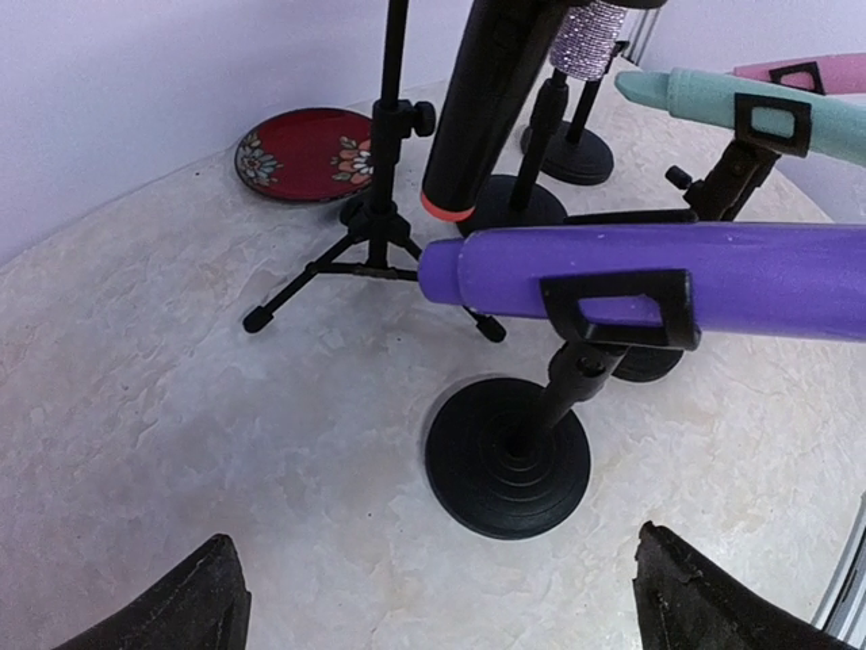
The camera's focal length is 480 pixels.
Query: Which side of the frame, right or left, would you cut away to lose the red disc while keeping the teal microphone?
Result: left
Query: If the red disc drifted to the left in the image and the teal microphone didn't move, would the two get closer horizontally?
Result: no
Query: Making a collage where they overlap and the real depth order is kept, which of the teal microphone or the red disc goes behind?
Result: the red disc
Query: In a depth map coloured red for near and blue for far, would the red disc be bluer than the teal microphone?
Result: yes
